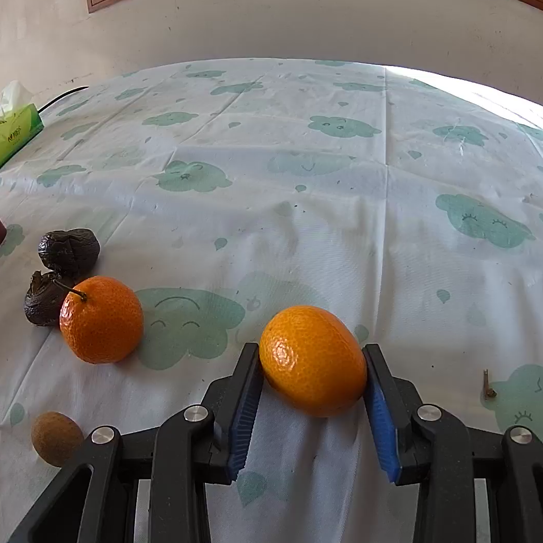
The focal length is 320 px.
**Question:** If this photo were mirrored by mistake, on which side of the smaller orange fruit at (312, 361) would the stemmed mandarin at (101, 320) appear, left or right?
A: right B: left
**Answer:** A

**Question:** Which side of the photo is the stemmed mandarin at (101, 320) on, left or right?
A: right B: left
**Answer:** B

